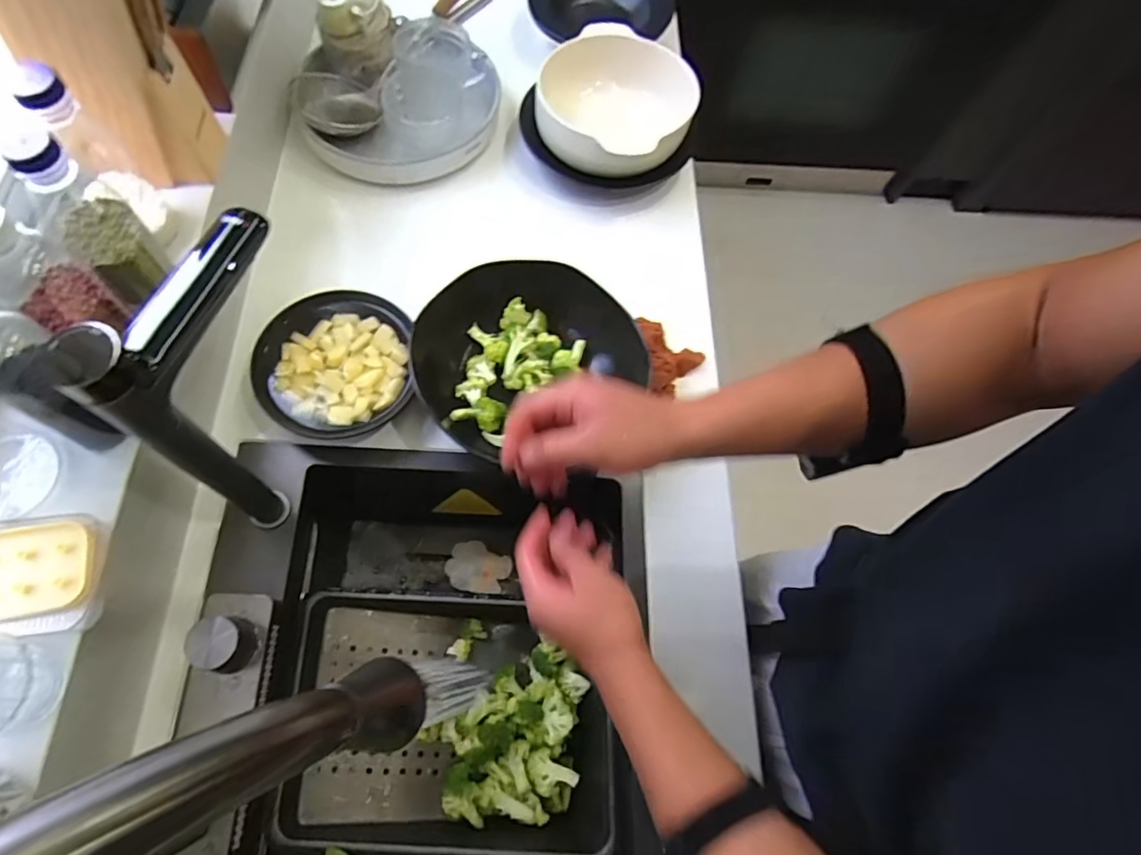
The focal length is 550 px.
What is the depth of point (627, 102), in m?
0.713
